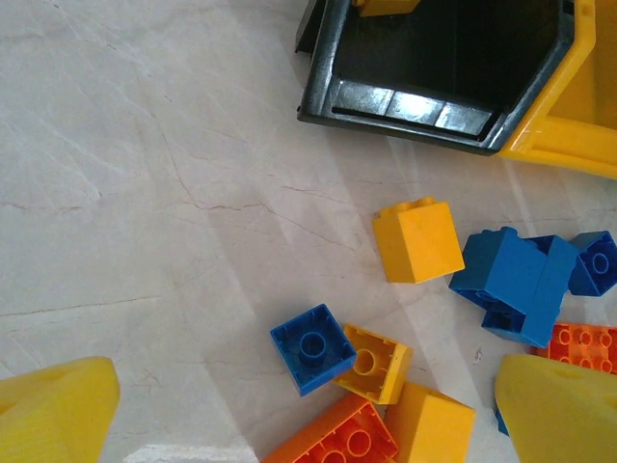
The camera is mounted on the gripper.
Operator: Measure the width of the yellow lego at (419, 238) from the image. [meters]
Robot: 0.043 m
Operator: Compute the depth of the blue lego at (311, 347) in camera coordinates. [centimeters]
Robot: 19.1 cm
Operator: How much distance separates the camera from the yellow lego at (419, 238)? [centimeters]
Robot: 19.8 cm
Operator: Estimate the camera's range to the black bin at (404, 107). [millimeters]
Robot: 198 mm
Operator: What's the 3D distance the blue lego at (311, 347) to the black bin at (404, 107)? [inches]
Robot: 5.2 in
